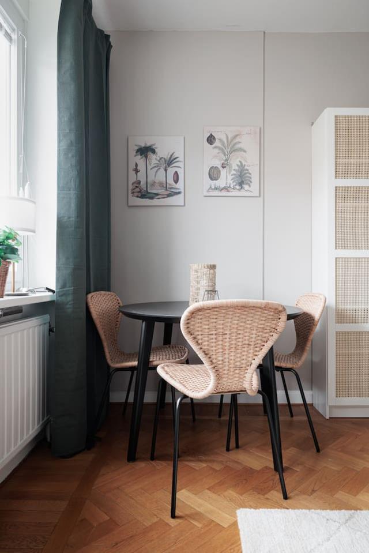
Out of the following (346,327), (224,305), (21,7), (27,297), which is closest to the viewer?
(224,305)

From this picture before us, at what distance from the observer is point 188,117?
9.28 ft

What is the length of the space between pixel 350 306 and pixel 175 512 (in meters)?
1.70

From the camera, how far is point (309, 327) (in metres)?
2.19

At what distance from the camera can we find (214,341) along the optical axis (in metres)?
1.43

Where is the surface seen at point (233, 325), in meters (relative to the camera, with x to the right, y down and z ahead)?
(0.19, 0.19, 1.42)

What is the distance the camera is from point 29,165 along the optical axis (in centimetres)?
212

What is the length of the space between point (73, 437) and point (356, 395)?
1819mm

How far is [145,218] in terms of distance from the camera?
112 inches

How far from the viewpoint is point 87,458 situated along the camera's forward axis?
193 centimetres

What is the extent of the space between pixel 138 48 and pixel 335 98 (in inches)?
61.5

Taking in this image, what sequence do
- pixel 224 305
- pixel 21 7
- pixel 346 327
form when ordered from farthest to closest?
1. pixel 346 327
2. pixel 21 7
3. pixel 224 305

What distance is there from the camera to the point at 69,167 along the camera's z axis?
1963mm

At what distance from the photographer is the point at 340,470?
1.82 m

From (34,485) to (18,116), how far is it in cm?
193

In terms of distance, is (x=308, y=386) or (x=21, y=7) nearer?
(x=21, y=7)

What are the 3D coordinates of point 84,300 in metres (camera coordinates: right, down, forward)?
(-0.54, 0.13, 2.01)

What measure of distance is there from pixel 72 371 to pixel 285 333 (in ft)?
5.33

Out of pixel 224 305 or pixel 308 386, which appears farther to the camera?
pixel 308 386

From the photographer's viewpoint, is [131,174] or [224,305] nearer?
[224,305]

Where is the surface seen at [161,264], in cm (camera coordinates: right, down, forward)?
(-18, -9, 284)

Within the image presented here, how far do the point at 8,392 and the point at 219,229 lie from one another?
1821 millimetres

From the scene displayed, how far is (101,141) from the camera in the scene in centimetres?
249
